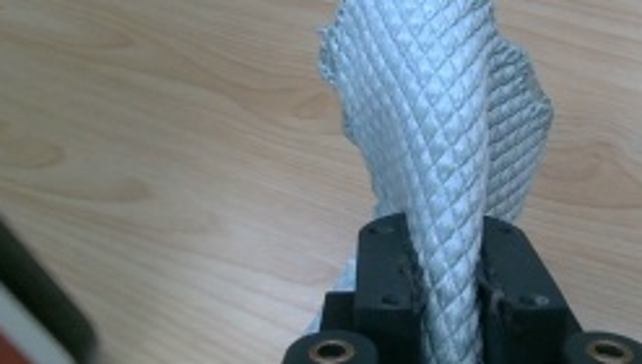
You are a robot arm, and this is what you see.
What's the z-distance of the cloth near column 440, row 144 from the camera? 8.7 cm, roughly.
In this picture, how far from the camera is the spot at pixel column 469, row 133? 8.6 cm or so.
Between the spot at pixel column 479, row 89 and the spot at pixel column 578, row 248, which is further from where the shot was taken? The farther one is the spot at pixel column 578, row 248.
For the spot at pixel column 627, row 61 and the spot at pixel column 393, row 126, whose distance to the camera is larger? Farther: the spot at pixel column 627, row 61
So how far is the spot at pixel column 627, row 61 from the cloth near column 440, row 144? Straight line: 14.4 cm.
